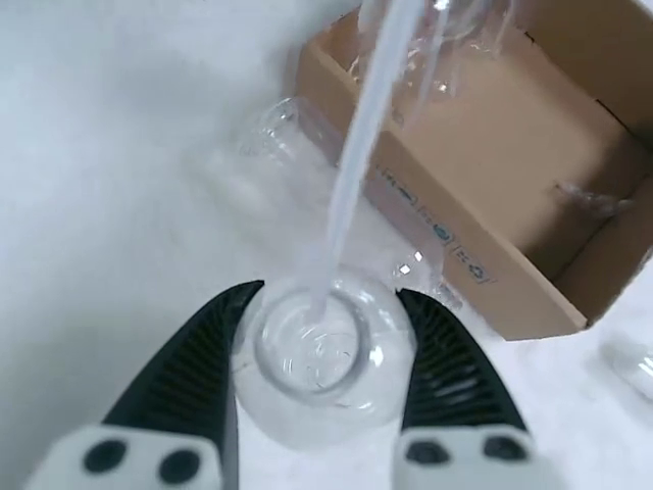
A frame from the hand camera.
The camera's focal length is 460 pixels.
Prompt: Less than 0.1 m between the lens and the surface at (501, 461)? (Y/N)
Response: Y

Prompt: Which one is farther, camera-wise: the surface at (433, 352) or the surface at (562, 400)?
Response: Farther: the surface at (562, 400)

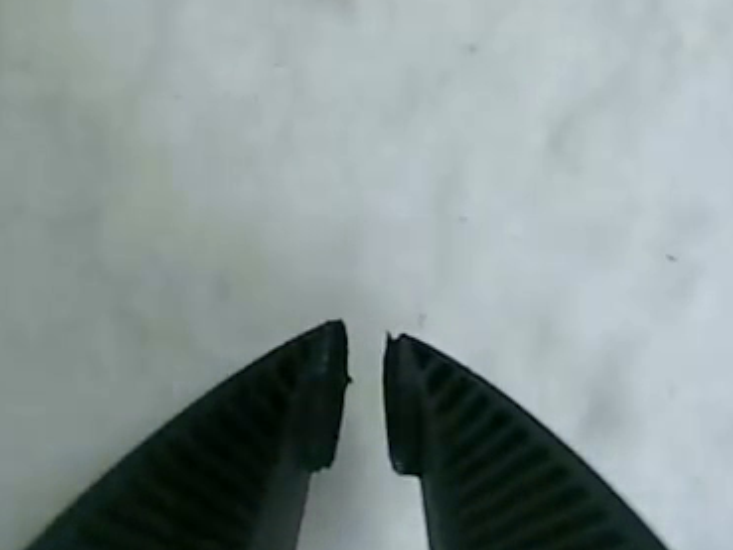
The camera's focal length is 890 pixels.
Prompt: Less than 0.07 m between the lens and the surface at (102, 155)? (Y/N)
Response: N

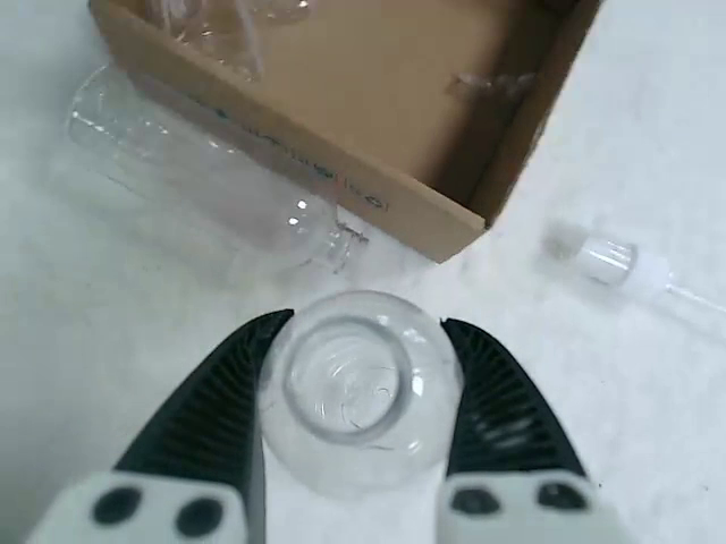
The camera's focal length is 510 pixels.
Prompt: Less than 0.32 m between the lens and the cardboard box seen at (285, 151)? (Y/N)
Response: Y

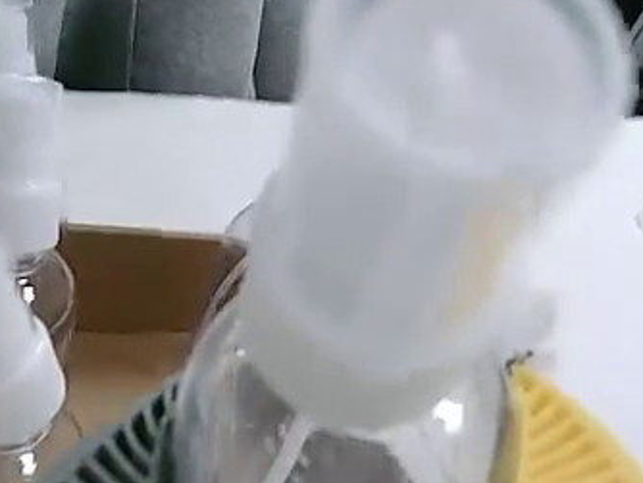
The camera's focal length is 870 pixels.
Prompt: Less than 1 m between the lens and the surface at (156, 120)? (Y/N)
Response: Y

